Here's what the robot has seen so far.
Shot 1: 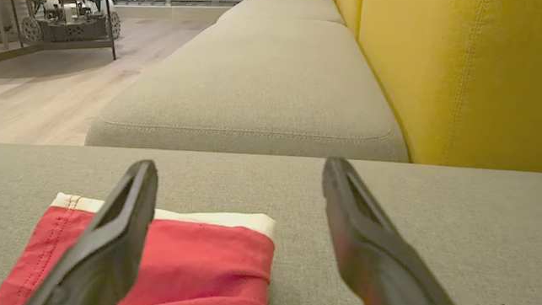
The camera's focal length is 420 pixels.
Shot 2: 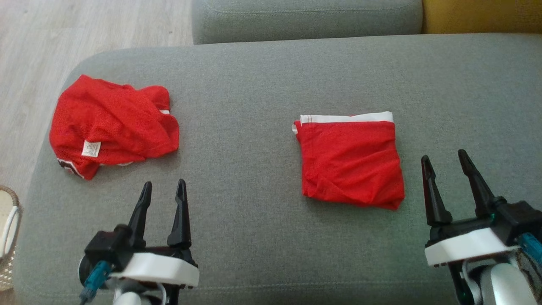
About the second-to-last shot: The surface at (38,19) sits 2.42 metres from the camera.
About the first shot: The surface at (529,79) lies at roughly 0.51 metres from the camera.
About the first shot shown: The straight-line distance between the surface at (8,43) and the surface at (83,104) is 1.40 metres.
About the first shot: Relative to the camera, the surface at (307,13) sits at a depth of 1.59 metres.
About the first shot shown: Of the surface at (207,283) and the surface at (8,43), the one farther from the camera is the surface at (8,43).
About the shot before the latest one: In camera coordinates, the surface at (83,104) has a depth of 1.59 metres.
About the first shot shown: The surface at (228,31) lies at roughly 1.25 metres from the camera.
